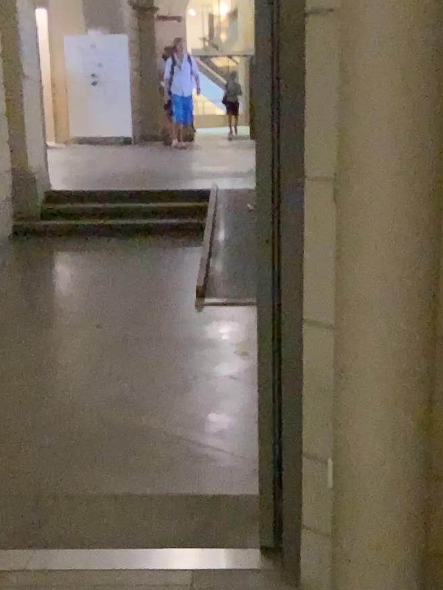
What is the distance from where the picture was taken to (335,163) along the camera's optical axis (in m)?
2.77

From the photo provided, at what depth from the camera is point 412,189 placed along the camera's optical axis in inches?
85.0

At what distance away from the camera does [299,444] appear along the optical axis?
10.4 feet

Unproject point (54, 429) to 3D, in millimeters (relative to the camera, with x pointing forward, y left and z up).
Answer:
(4713, 729, -586)

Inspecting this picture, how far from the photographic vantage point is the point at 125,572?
335cm

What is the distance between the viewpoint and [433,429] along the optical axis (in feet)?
9.72

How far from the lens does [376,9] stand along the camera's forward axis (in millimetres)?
2107

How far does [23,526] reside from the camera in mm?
3721

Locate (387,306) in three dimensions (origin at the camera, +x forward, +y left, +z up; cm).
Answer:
(222, -34, -2)

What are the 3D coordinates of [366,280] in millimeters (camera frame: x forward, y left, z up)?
(2234, -297, 28)

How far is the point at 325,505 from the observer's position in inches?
118

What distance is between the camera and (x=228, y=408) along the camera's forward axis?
492 centimetres
